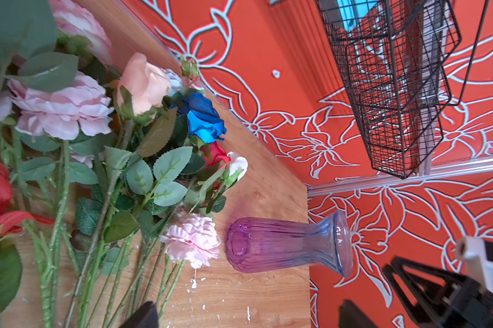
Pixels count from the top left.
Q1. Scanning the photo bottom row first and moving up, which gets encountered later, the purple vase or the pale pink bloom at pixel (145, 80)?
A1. The pale pink bloom.

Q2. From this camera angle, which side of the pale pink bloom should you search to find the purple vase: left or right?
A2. Right.

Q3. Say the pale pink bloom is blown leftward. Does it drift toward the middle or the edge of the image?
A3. The edge.

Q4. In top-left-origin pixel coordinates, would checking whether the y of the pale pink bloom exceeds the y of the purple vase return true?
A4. No.

